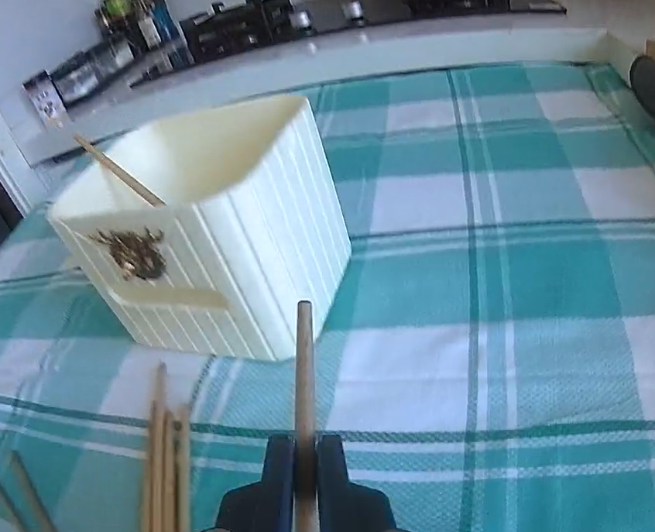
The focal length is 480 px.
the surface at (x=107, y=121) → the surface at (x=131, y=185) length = 52 cm.
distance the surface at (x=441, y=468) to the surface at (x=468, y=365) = 7 cm.
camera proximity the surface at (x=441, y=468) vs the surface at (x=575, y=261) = The surface at (x=441, y=468).
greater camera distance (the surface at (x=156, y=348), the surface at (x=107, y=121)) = The surface at (x=107, y=121).
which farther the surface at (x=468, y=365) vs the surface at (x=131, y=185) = The surface at (x=131, y=185).
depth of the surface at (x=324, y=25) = 72 cm.
